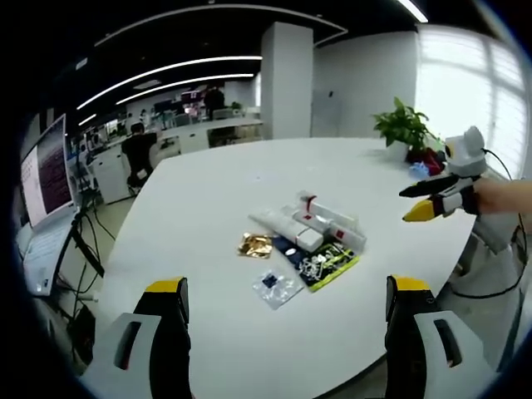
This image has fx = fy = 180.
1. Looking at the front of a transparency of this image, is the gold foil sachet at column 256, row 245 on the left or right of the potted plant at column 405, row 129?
left
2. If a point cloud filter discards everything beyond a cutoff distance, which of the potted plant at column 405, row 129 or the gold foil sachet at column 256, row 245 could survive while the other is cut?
the gold foil sachet
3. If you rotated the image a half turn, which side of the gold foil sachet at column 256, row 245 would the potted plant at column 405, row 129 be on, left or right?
left
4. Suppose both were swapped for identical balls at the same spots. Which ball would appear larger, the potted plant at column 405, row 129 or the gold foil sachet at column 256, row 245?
the gold foil sachet
